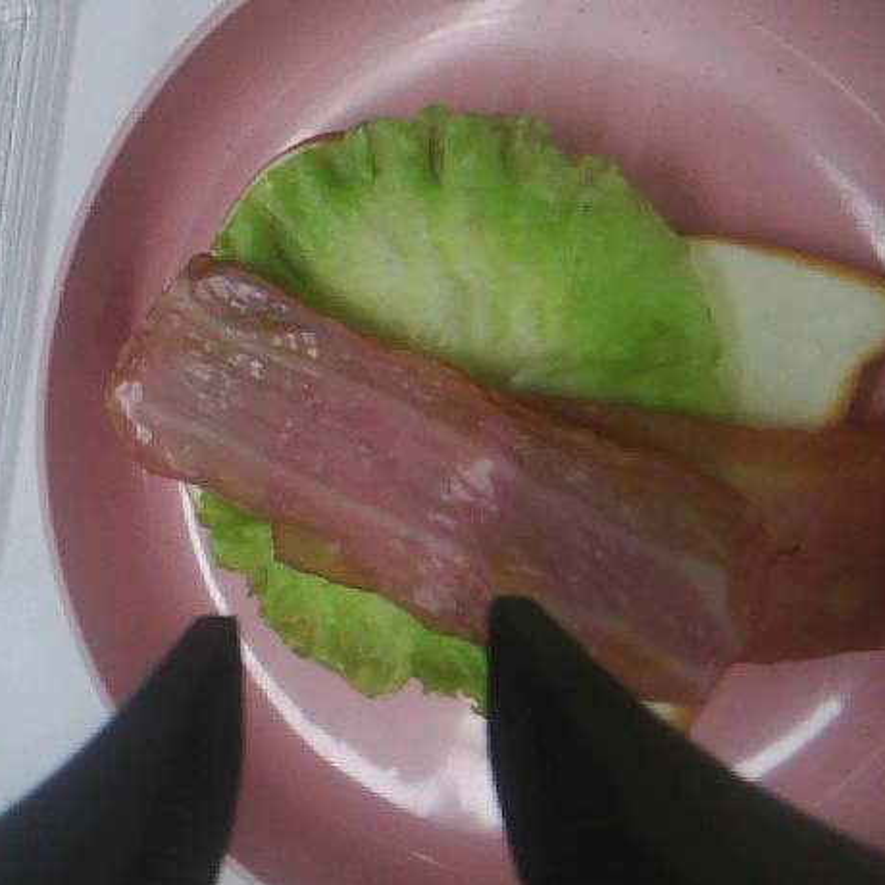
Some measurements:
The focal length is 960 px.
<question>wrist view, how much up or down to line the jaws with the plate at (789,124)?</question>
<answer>up: 6.1cm</answer>
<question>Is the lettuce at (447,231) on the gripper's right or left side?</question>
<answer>right</answer>
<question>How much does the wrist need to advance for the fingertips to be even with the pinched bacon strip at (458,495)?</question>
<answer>5.9cm</answer>
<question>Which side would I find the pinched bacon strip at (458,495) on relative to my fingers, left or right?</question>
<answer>right</answer>
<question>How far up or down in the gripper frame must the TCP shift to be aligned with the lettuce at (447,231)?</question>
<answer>up: 4.1cm</answer>
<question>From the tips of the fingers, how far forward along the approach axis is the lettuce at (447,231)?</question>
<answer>8.4cm</answer>
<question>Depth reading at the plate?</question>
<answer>17.3cm</answer>
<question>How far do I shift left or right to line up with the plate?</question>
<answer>right: 8.1cm</answer>
